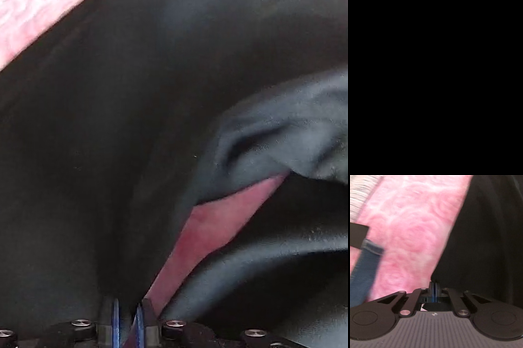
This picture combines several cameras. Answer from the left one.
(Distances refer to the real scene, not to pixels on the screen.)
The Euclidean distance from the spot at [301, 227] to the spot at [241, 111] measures 0.059 metres.
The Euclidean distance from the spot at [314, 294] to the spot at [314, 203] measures 0.041 metres.
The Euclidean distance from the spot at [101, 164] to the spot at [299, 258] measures 0.110 metres.
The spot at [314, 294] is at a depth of 0.139 metres.
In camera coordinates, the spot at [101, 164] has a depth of 0.191 metres.
